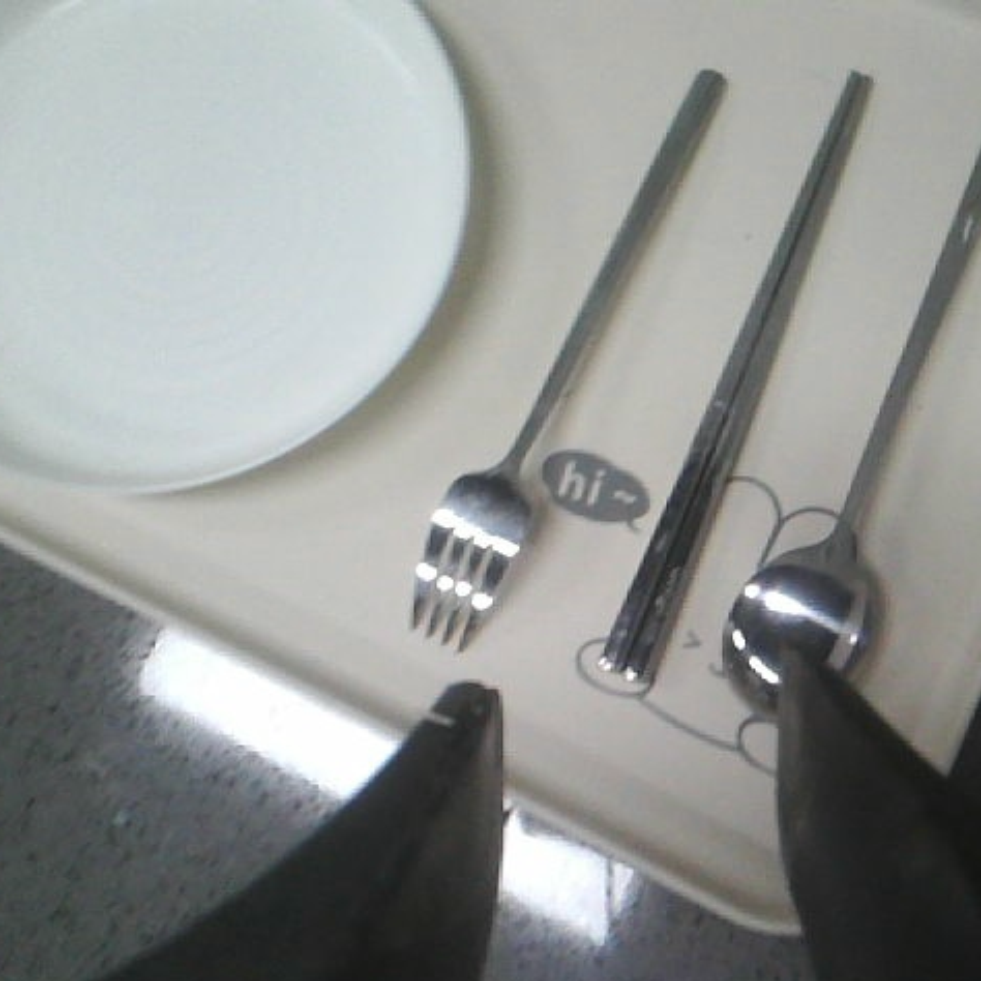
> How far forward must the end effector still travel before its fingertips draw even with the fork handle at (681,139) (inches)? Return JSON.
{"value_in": 8.6}
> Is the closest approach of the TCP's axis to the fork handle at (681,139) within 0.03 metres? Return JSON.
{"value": false}
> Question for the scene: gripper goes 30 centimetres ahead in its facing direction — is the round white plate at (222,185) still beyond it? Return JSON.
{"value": false}
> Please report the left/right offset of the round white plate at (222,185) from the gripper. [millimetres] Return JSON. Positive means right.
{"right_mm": -125}
